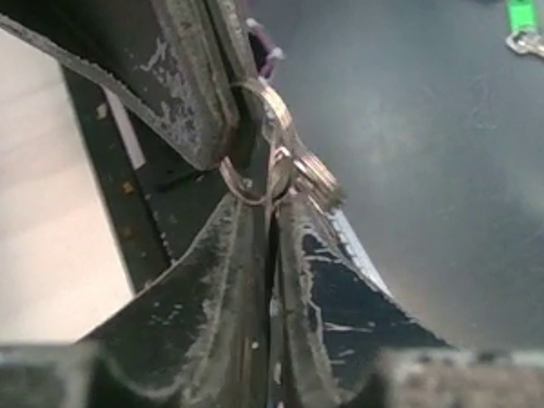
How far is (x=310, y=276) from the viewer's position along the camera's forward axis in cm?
10.3

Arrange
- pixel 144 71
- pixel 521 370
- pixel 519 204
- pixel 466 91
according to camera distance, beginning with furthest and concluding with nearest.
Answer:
pixel 466 91 → pixel 519 204 → pixel 144 71 → pixel 521 370

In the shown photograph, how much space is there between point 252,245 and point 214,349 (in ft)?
0.167

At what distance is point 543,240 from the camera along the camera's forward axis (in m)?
0.537

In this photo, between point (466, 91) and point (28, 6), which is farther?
point (466, 91)

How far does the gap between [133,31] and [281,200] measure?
0.042 meters

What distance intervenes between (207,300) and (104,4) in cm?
7.6

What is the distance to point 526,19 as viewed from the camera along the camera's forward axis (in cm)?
64.4

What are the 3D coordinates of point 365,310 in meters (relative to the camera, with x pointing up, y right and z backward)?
(-0.012, 0.011, -0.091)

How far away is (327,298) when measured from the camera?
0.095 meters

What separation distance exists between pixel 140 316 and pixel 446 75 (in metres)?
0.577

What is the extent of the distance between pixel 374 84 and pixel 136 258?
0.780 feet

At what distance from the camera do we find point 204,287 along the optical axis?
99mm

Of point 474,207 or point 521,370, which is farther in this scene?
point 474,207

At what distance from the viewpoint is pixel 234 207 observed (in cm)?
13.4

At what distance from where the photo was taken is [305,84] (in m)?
0.655

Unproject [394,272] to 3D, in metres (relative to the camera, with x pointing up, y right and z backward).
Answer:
(-0.046, 0.084, -0.545)

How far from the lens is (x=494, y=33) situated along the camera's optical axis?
0.648 meters

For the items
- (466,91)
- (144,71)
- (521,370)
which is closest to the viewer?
(521,370)

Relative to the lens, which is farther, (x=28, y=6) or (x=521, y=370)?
(x=28, y=6)

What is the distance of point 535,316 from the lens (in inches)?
20.06

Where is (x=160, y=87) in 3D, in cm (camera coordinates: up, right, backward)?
(2.1, -2.0, -14.2)
